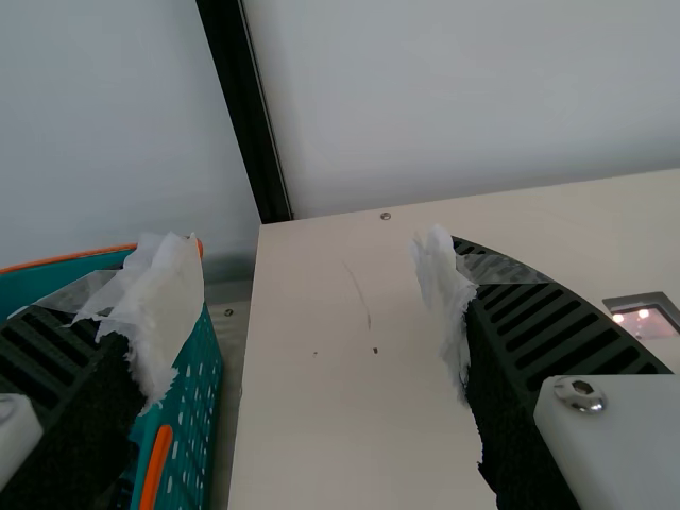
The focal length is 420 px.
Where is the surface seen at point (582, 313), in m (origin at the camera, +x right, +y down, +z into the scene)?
(0.051, 0.014, 0.086)

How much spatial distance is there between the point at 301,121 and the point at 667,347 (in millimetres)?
461

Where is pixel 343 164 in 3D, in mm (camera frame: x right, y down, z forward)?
(5, -118, 580)

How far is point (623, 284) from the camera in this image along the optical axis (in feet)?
1.414

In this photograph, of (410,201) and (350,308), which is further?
(410,201)

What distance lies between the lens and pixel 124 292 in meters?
0.099

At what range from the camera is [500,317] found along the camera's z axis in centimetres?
9.0

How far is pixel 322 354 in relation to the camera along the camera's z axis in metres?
0.408

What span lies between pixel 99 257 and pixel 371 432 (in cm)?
38.9

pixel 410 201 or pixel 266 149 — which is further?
pixel 410 201

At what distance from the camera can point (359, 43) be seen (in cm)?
47.6

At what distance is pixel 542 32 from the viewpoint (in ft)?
1.578

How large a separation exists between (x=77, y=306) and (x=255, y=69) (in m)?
0.408

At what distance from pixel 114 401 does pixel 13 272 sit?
20.44 inches

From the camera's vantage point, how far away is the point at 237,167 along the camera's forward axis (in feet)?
1.872

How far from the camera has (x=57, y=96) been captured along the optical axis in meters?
0.490

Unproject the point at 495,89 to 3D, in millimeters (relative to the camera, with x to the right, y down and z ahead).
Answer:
(197, -201, 522)

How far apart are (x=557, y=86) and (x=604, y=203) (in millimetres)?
161

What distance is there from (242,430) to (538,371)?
1.109ft

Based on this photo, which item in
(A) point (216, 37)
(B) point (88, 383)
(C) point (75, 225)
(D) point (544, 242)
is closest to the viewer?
(B) point (88, 383)

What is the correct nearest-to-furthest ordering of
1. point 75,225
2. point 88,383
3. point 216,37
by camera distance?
point 88,383 → point 216,37 → point 75,225

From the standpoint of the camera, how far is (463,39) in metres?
0.482

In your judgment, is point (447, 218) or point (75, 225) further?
point (75, 225)
